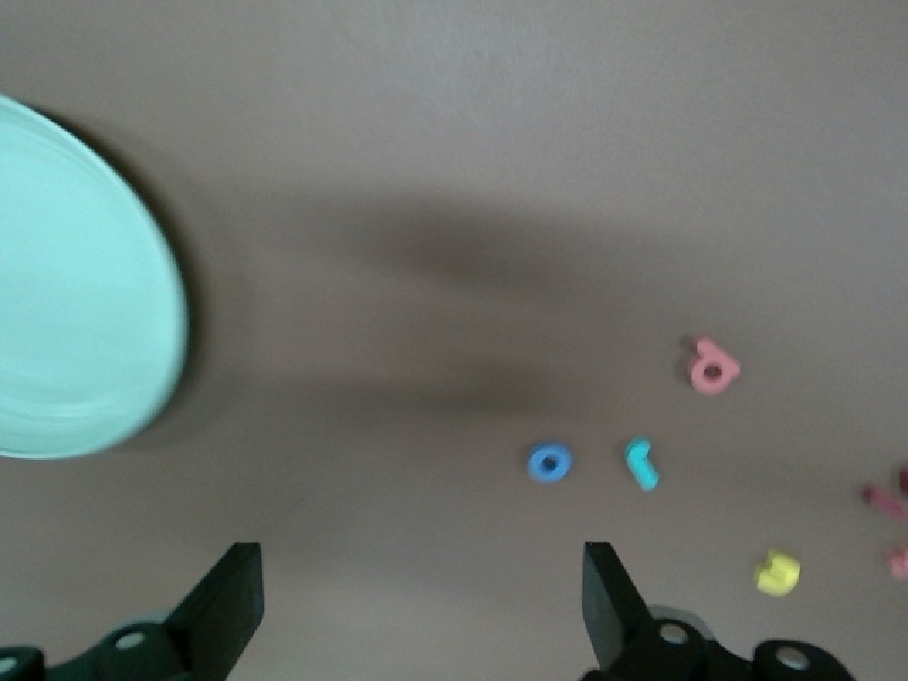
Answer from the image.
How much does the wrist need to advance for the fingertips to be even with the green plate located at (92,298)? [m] 0.147 metres.
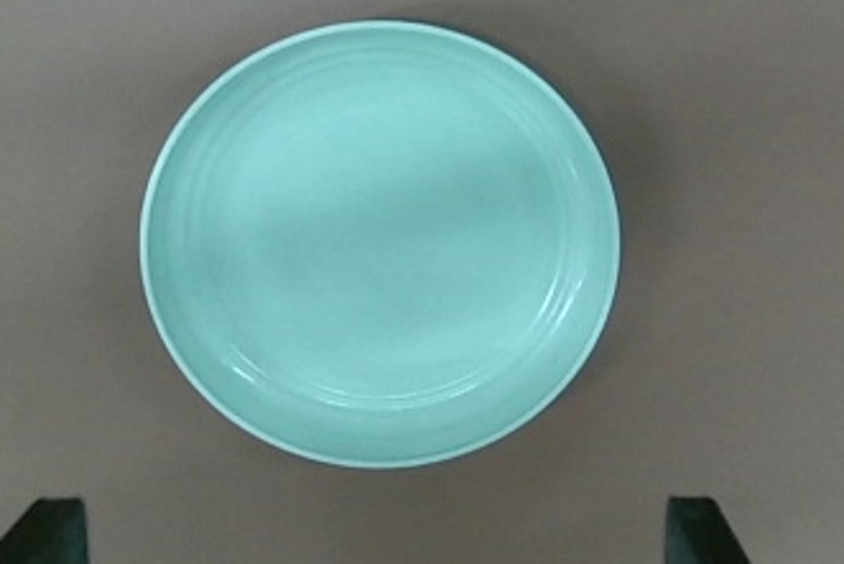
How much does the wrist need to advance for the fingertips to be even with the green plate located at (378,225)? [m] 0.266 metres.
